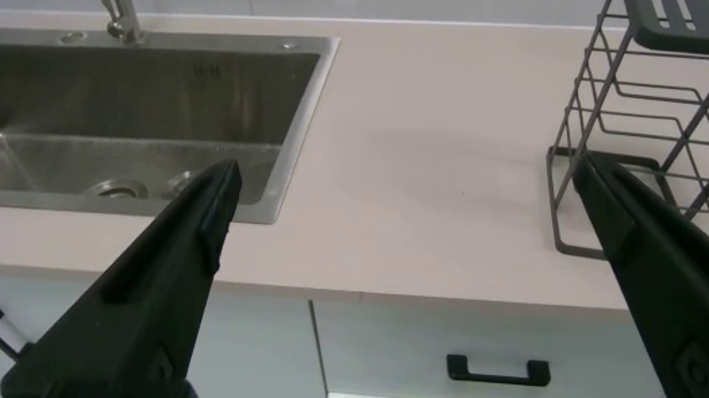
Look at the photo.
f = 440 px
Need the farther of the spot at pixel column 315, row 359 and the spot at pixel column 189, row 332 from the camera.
the spot at pixel column 315, row 359
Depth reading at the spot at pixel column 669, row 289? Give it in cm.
~8.5 centimeters
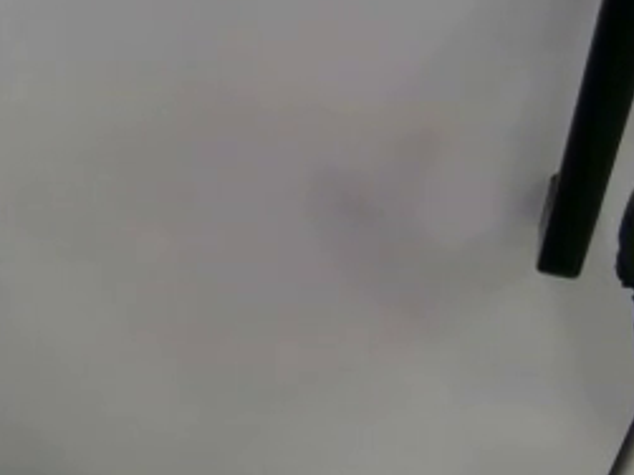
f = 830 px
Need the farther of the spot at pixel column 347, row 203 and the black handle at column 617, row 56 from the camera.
the spot at pixel column 347, row 203
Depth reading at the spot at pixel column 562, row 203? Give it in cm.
~20.3 centimeters
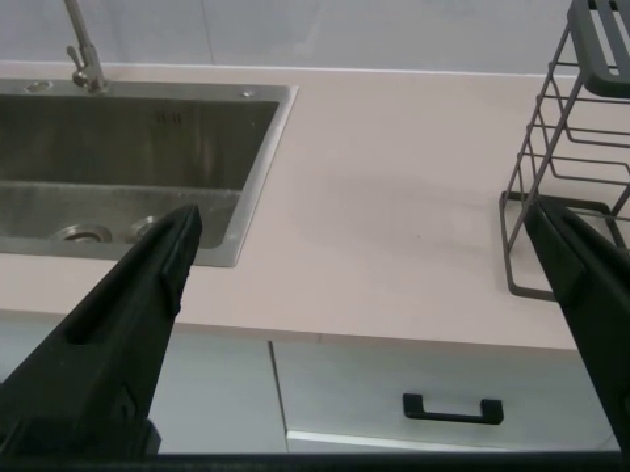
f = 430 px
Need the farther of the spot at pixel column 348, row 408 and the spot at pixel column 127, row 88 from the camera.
the spot at pixel column 127, row 88
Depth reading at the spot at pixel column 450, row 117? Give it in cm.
~62.9 centimeters
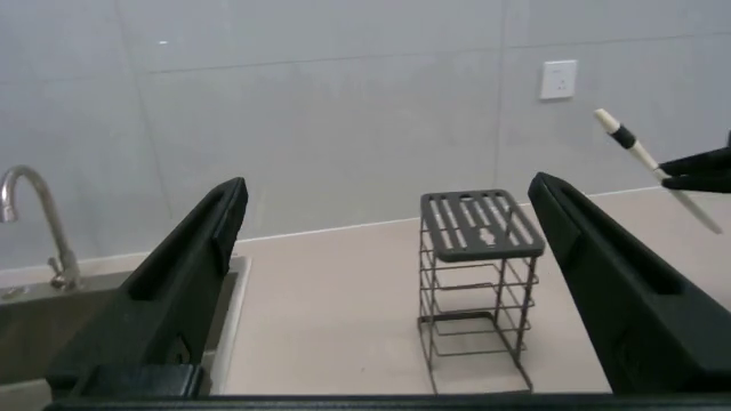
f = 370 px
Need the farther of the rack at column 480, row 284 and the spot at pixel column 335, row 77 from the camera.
the spot at pixel column 335, row 77
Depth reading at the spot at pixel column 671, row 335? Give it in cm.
~7.0 centimeters
